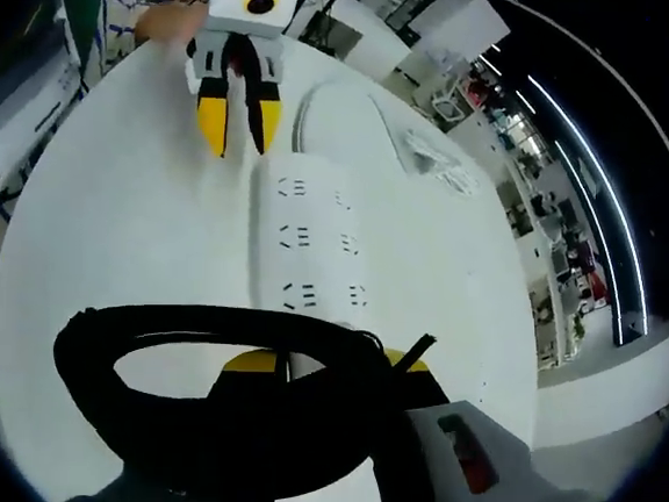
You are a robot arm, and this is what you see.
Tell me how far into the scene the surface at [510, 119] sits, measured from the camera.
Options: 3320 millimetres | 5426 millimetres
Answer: 3320 millimetres
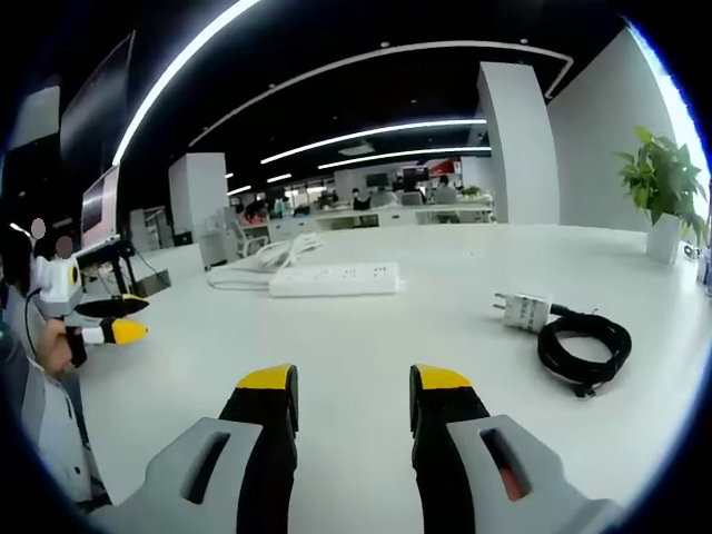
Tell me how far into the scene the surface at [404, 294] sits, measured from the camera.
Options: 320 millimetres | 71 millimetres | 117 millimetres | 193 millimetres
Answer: 320 millimetres
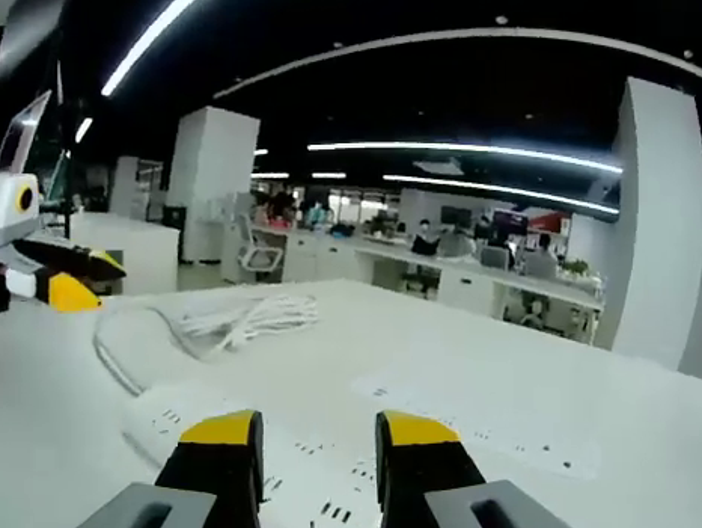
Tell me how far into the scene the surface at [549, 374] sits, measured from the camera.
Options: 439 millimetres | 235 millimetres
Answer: 439 millimetres
